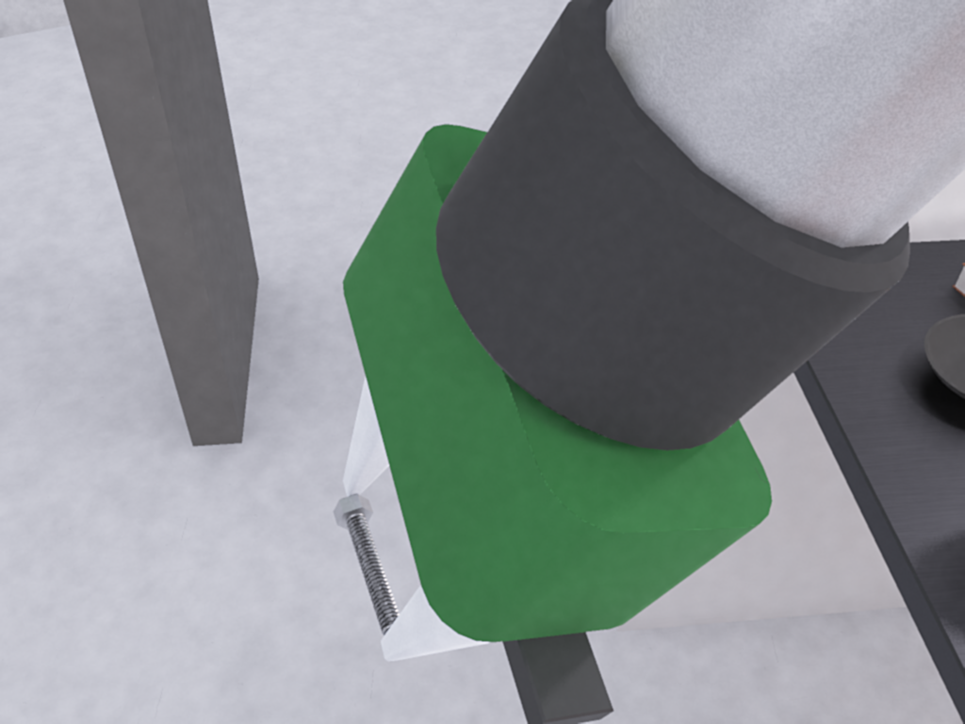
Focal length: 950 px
What is the distance between the camera and the bolt at column 355, row 521 in inches? -> Around 10.6 inches.
How far into the scene is the surface at column 560, row 461, counting from the camera in inches? -> Around 6.2 inches.
Depth estimate for the surface at column 958, row 235, please. Answer in inches. -> Around 42.8 inches.
